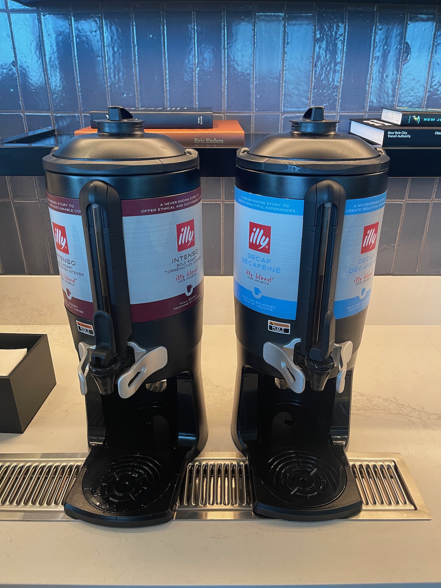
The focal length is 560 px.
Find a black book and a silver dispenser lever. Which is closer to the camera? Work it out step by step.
Black book: at (166, 118), depth: about 103.5 cm
Silver dispenser lever: at (295, 371), depth: about 76.8 cm
Comparison: 76.8 < 103.5
Closer: silver dispenser lever
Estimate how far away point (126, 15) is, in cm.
111.7
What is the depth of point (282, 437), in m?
0.919
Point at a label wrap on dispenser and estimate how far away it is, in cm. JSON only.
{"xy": [144, 252], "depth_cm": 73.3}
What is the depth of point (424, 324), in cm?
137.1
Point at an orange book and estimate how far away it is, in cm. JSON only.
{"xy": [198, 135], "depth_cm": 101.7}
